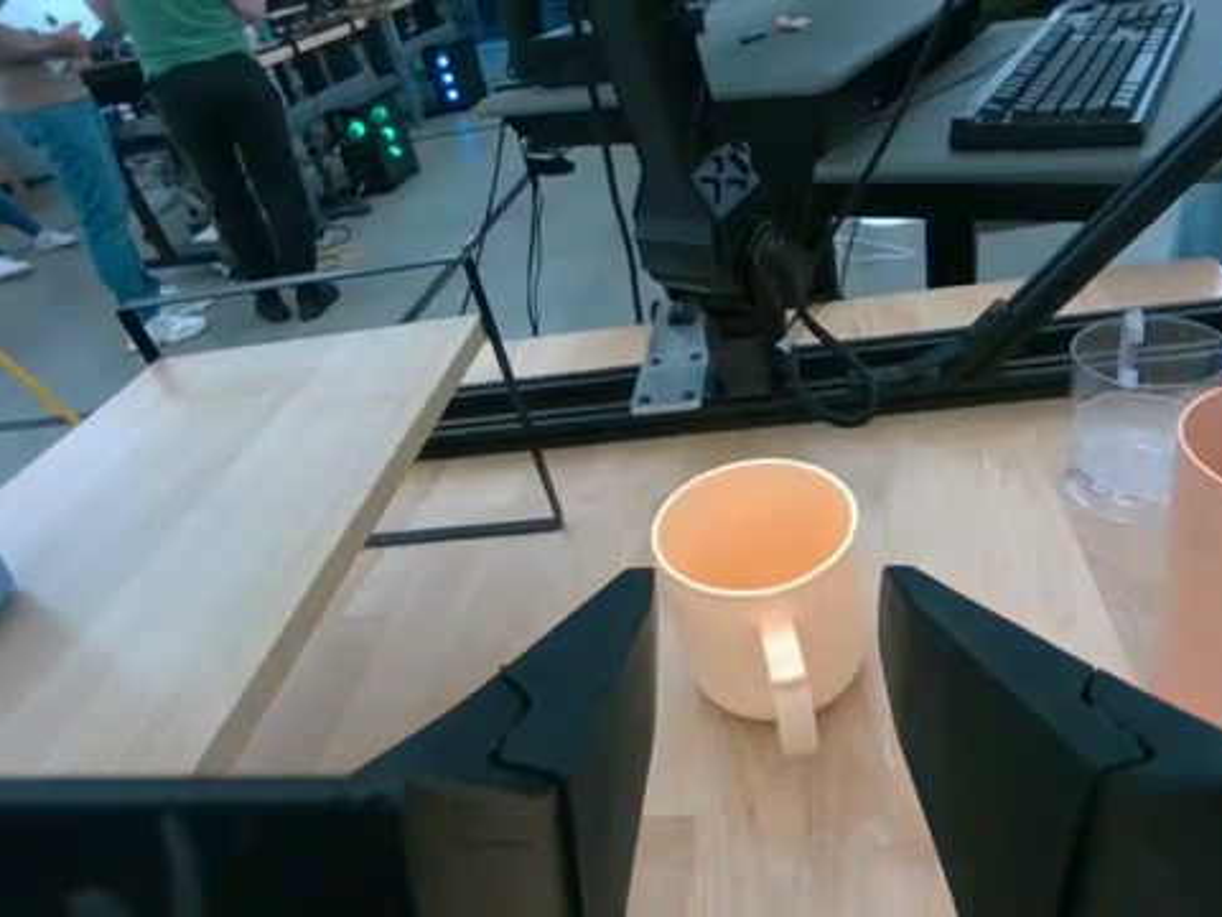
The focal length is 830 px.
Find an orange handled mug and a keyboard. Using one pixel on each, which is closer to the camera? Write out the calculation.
Orange handled mug: at (754, 526), depth ≈ 38.0 cm
Keyboard: at (1073, 92), depth ≈ 71.8 cm
Comparison: 38.0 < 71.8
Answer: orange handled mug
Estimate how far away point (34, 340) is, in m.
3.647
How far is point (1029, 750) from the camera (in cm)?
6.8
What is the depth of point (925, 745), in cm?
9.0
